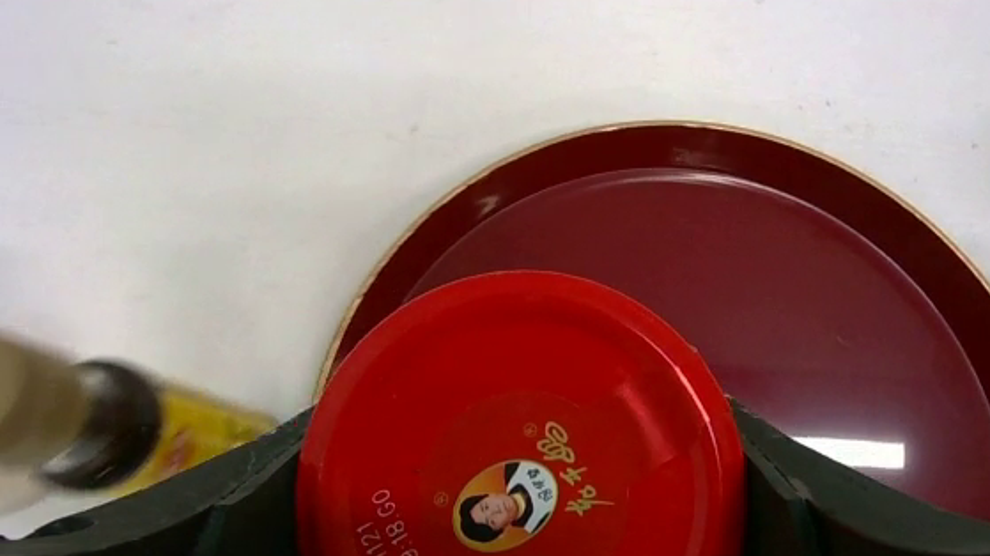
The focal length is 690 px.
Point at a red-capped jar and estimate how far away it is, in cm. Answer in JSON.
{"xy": [521, 468], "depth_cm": 9.8}
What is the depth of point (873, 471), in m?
0.290
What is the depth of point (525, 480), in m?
0.097
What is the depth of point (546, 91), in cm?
34.2
